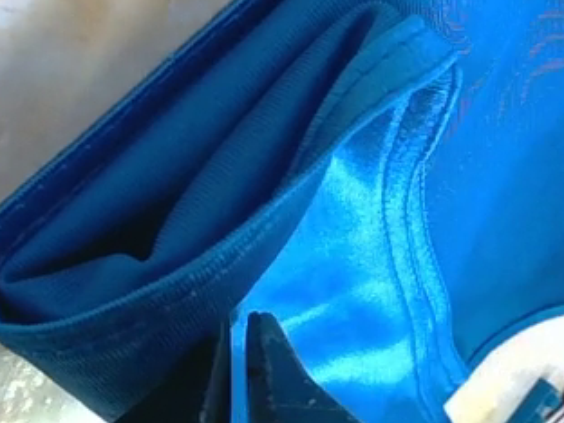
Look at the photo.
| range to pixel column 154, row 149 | 4.3 in |
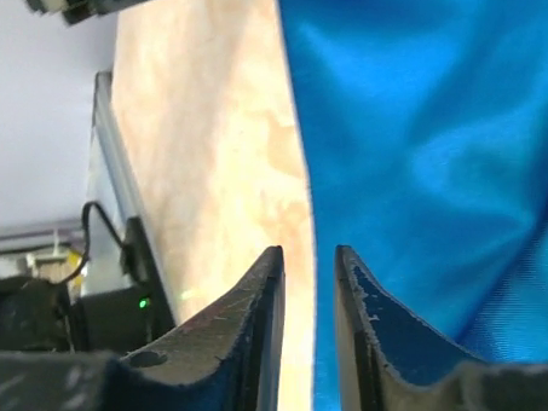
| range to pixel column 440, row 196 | 6.3 in |
